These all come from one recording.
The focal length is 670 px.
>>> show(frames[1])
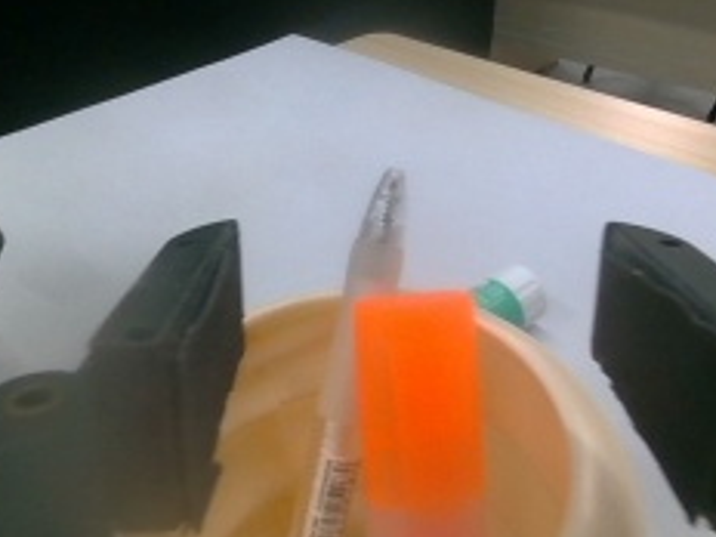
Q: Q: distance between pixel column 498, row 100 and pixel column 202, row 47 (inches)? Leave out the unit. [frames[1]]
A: 18.7
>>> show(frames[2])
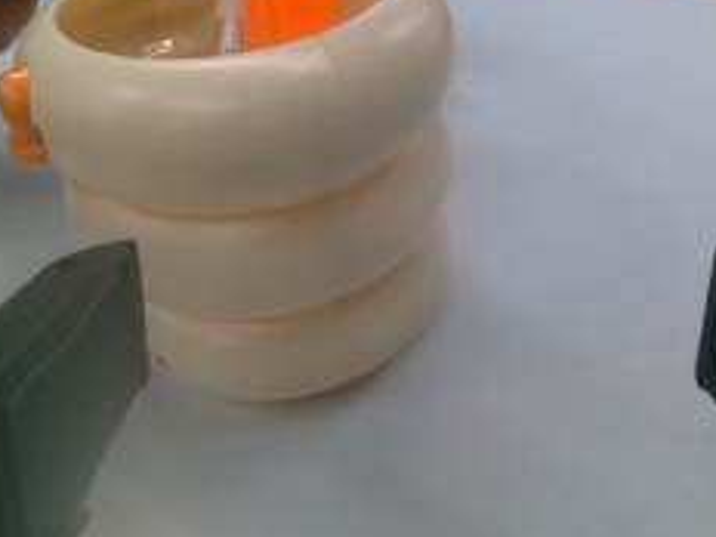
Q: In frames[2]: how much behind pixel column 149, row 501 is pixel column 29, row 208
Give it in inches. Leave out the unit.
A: 3.6
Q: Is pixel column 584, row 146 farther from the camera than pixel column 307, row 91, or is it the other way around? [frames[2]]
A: pixel column 584, row 146
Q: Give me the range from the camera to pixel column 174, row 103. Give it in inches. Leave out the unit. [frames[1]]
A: 19.5
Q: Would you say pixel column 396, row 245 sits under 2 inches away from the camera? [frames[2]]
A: No
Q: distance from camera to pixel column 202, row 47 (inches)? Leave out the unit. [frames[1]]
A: 32.9
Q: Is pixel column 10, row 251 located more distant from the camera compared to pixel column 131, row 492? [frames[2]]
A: Yes
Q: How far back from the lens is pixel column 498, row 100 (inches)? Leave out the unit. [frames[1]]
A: 19.9
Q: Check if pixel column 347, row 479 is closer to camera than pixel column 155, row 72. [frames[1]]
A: Yes
